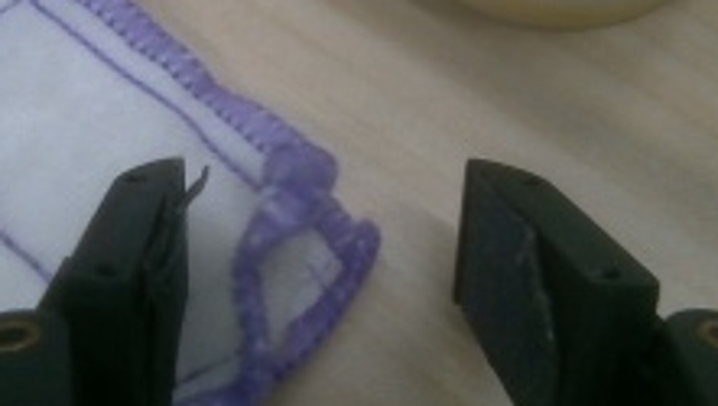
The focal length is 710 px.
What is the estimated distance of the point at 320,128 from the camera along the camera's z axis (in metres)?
0.127

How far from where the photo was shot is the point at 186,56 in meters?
0.113

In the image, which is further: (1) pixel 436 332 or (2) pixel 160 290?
(1) pixel 436 332

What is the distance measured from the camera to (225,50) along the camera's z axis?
13.1 cm

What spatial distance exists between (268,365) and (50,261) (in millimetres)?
34

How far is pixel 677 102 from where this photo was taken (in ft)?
0.431

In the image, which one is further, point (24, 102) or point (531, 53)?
point (531, 53)

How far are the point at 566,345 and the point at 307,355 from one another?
0.051 metres

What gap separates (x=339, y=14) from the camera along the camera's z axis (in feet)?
0.437

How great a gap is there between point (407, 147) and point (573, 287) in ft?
0.190

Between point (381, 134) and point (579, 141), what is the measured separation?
3.4 centimetres

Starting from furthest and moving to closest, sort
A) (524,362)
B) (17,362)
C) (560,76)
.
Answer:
(560,76) > (524,362) > (17,362)

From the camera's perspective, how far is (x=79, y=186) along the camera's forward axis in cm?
9.9

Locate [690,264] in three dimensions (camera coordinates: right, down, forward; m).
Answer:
(0.053, 0.010, 0.124)

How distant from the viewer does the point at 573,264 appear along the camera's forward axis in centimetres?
7.4

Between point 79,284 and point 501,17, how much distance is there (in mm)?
94

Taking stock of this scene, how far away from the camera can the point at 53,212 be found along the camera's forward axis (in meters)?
0.097

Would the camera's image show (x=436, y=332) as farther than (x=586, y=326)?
Yes

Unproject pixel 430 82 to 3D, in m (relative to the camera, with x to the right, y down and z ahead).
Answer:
(0.012, -0.022, 0.131)

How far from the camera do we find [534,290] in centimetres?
8.0

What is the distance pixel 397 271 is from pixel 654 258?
42 millimetres

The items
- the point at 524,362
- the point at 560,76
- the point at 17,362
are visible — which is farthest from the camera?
the point at 560,76

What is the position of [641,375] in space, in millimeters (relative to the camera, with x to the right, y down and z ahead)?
(27, 16, 73)
